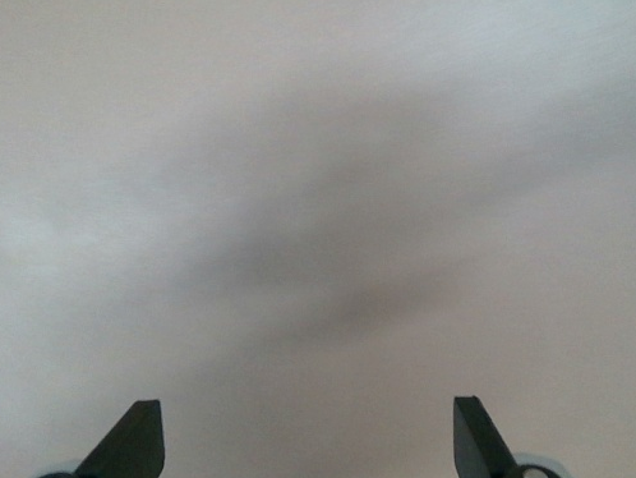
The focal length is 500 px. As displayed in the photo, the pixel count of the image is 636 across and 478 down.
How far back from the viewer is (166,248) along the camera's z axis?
33.6cm

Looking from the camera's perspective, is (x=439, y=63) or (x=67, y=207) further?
(x=67, y=207)

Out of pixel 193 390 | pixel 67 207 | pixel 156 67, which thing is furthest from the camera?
pixel 193 390

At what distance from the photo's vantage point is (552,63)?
25.3cm

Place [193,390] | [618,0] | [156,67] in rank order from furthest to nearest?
[193,390] > [156,67] > [618,0]

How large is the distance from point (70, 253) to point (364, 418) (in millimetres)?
235

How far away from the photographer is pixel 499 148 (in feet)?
0.893

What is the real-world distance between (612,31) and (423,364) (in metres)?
0.221

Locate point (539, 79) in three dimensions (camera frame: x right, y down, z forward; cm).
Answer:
(11.9, -8.6, 25.7)

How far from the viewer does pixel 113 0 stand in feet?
0.963

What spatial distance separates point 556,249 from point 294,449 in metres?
0.230

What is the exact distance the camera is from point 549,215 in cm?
27.7

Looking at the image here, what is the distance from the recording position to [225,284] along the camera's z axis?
0.335m

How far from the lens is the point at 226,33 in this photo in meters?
0.285

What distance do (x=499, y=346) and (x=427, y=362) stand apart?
0.047 metres

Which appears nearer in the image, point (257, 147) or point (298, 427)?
point (257, 147)

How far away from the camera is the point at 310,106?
28.7 cm

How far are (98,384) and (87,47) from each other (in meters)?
0.241

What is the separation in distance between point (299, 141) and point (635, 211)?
19.6 cm

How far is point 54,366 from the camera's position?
0.387m

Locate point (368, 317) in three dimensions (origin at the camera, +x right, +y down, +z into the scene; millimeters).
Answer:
(33, 51, 320)

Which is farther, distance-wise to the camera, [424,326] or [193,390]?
[193,390]

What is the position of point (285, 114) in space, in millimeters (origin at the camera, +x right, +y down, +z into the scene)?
(-19, -74, 292)
